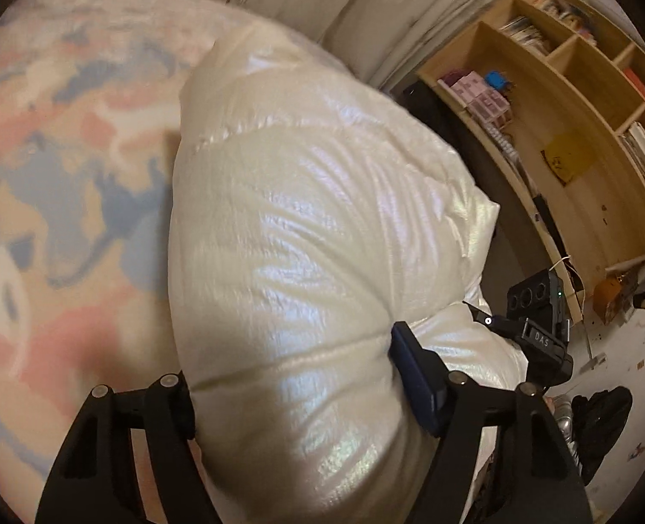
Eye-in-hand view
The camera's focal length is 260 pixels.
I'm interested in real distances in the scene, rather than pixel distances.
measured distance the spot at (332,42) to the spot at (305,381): 59 in
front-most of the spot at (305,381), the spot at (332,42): The spot at (305,381)
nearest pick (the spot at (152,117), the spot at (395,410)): The spot at (395,410)
